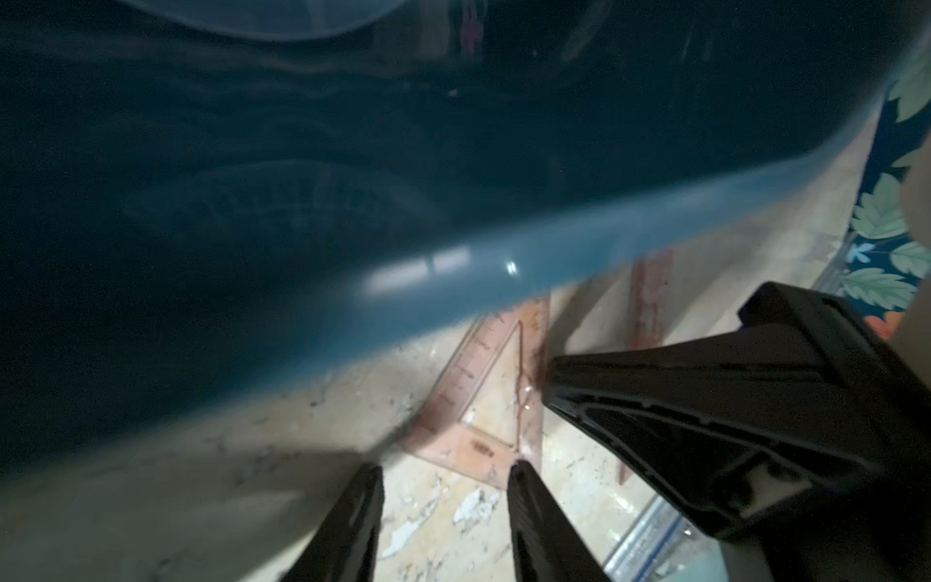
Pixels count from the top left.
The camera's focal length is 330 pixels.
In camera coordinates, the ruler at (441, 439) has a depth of 0.11 metres.
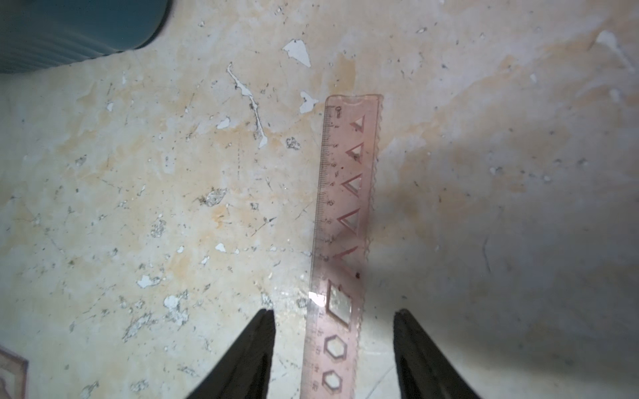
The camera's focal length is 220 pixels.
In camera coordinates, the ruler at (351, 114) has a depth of 0.12 metres.
